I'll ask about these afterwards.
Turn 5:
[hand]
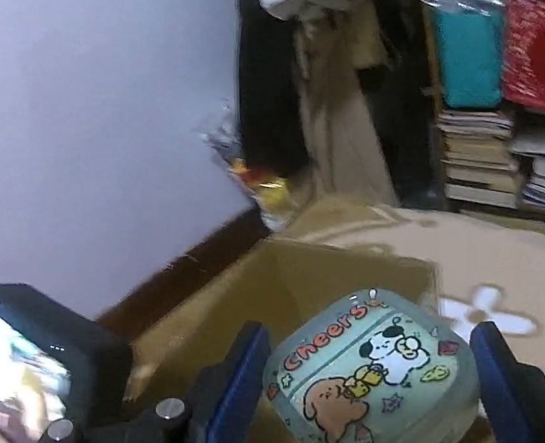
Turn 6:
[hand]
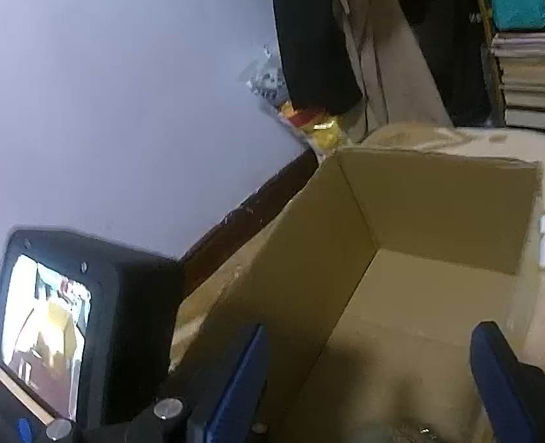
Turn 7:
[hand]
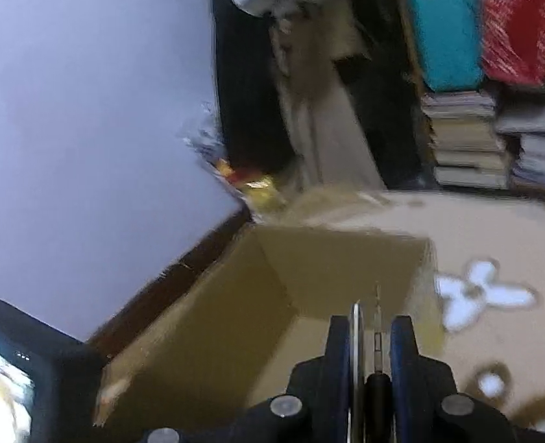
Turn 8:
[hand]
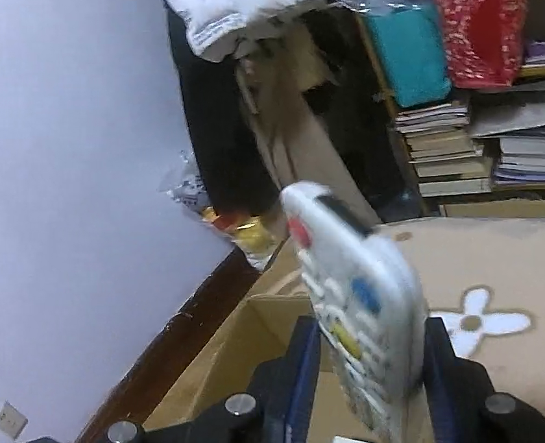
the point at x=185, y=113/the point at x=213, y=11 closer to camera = the point at x=213, y=11
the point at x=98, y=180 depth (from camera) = 1071mm
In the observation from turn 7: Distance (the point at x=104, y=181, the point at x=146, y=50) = 389mm
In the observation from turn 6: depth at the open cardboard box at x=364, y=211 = 303mm
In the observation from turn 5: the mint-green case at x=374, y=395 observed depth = 90mm
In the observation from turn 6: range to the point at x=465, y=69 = 955mm
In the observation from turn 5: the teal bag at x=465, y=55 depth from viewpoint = 790mm
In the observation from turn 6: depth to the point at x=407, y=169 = 248mm
